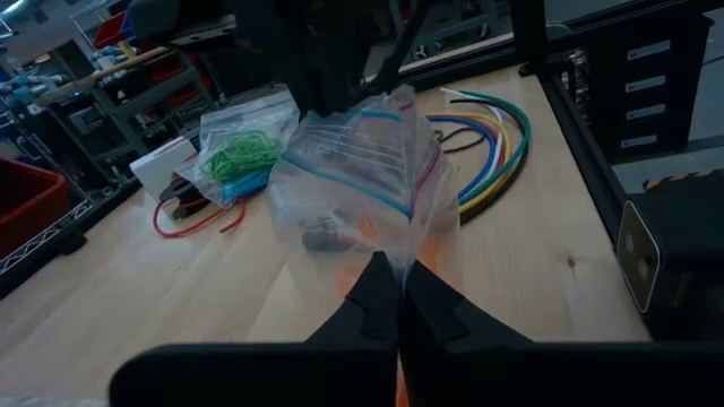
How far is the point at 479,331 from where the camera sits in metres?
0.063

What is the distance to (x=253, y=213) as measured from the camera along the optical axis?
0.439 meters

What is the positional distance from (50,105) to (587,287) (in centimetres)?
424.4

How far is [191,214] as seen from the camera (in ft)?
1.659

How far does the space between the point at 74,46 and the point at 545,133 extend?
15.108 ft

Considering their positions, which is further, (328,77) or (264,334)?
(264,334)

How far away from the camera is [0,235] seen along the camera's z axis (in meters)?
1.049

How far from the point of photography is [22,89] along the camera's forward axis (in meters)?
3.110

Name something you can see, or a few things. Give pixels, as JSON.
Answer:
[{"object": "clear zip bag", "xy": [361, 170]}]

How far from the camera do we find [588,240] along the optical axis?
0.233 metres

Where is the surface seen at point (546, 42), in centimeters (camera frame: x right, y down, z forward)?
(24.9, -22.4, 49.5)

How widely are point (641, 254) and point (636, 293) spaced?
0.024m

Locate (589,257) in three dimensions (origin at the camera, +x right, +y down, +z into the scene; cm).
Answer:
(13.8, 3.1, 22.2)

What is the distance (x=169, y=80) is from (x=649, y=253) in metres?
4.226

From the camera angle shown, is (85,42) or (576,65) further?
(85,42)

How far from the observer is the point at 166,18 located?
17.6 centimetres

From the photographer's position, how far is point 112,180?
143.71 inches

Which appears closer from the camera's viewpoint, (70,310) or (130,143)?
(70,310)
